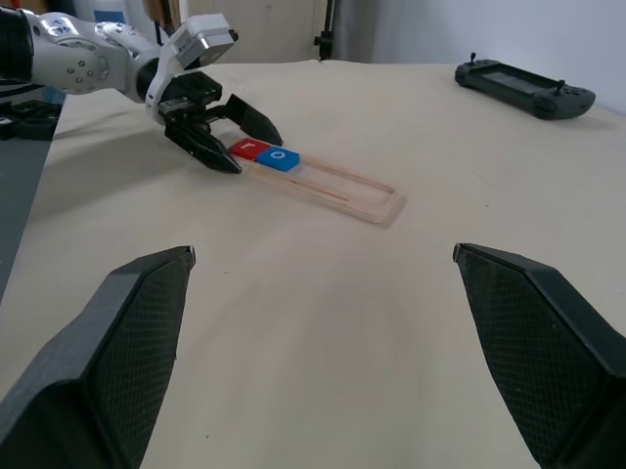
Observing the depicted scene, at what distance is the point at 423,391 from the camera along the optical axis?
197 mm

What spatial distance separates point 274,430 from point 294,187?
225mm

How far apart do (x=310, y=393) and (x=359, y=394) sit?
2.6 centimetres

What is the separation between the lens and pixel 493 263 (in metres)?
0.085

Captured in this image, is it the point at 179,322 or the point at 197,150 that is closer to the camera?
the point at 179,322

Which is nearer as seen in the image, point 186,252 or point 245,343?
point 186,252

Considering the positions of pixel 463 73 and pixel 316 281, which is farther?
pixel 463 73

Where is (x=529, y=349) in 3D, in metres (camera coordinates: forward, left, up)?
(0.071, -0.042, -0.022)

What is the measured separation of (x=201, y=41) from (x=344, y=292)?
0.243 meters

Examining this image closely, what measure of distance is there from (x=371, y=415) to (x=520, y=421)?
130mm

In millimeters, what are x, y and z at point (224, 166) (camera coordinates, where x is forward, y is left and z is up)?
(366, 79, 65)

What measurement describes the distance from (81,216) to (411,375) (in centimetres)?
27.3

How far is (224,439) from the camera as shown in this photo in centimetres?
17.5

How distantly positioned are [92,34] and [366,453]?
16.03 inches

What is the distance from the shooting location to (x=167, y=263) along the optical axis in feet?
0.277

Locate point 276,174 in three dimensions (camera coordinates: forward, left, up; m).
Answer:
(0.375, 0.030, 0.058)

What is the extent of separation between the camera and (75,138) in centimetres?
41.8

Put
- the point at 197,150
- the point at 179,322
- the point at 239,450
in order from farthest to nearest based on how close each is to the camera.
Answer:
the point at 197,150 → the point at 239,450 → the point at 179,322

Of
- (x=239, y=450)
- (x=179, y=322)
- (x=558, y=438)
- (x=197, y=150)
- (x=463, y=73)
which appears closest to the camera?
(x=558, y=438)

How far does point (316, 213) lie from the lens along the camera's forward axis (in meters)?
0.330

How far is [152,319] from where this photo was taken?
7.5 cm

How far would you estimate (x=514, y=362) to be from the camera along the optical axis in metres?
0.076

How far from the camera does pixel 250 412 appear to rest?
18.8 centimetres
